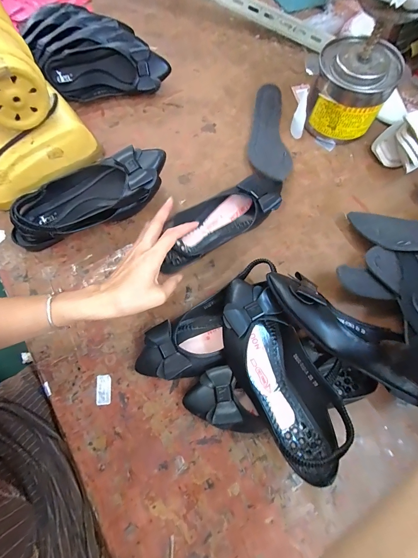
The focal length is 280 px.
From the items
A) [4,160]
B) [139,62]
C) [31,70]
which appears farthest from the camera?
[139,62]

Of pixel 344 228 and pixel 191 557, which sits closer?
pixel 191 557

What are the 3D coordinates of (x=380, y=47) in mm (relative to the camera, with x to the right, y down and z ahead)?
(284, -382, 456)

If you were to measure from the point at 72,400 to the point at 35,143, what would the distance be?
415mm

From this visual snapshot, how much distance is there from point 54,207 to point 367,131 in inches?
23.55

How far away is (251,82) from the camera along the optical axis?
1.955ft

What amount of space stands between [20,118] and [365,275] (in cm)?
58.0

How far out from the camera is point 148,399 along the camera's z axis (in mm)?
397

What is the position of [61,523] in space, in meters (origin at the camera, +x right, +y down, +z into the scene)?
(-0.190, 0.315, 0.356)

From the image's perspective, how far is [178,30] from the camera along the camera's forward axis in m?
0.66

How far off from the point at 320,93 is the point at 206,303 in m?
0.41

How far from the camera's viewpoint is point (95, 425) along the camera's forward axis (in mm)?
386

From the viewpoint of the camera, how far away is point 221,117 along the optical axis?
0.57 metres

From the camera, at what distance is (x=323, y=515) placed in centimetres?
34.6

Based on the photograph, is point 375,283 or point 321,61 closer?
point 375,283

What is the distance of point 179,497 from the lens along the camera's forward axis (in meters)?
0.36

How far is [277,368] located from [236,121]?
0.48 meters

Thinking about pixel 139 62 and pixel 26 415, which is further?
pixel 139 62

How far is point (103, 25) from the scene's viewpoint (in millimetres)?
559

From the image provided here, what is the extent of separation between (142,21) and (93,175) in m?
0.51

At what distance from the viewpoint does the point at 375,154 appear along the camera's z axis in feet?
1.75

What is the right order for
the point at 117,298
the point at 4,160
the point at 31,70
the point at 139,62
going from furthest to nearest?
the point at 139,62 > the point at 4,160 > the point at 31,70 > the point at 117,298

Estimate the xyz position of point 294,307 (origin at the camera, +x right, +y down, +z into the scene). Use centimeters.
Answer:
(11.1, 3.7, 35.9)
